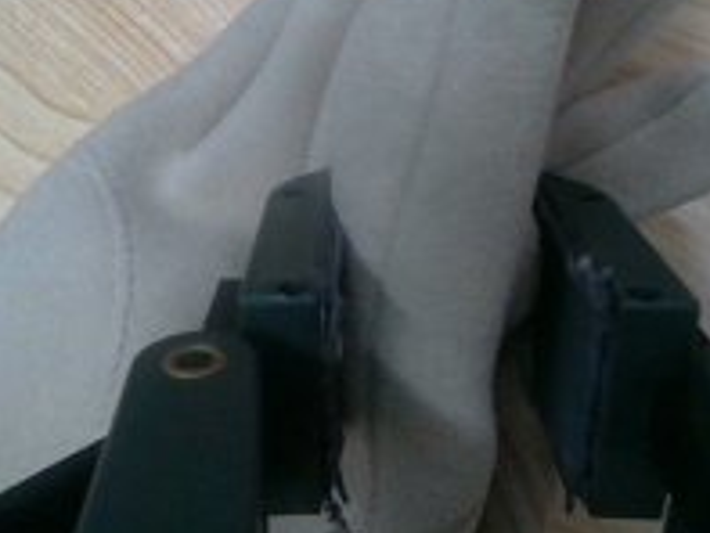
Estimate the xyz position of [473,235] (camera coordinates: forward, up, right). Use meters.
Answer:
(0.084, 0.003, 0.013)

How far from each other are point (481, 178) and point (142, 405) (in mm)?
41

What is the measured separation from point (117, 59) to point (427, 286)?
9.6 cm

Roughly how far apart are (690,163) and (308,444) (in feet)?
0.195

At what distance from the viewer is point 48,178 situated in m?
0.134

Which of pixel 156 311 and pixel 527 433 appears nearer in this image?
pixel 527 433

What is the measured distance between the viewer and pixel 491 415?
87 mm

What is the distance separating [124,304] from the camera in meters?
0.117

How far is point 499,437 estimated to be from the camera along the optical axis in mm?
96

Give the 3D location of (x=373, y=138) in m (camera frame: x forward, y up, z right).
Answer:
(0.088, 0.015, 0.002)

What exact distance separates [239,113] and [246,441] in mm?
76

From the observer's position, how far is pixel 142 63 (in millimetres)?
150

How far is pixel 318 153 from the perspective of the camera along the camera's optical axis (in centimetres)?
9.7

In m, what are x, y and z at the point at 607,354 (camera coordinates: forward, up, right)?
(0.074, -0.008, 0.024)

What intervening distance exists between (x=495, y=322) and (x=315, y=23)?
5.6 centimetres

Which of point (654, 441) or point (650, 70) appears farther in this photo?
point (650, 70)

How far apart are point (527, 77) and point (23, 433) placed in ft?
0.275

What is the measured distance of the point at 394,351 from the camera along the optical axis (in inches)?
3.41

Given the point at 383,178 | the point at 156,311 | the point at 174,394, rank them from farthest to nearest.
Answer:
the point at 156,311 → the point at 383,178 → the point at 174,394

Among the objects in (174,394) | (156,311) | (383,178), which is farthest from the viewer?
(156,311)

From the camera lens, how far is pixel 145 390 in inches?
2.63

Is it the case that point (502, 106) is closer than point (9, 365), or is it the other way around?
point (502, 106)

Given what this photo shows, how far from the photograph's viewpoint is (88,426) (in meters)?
0.111
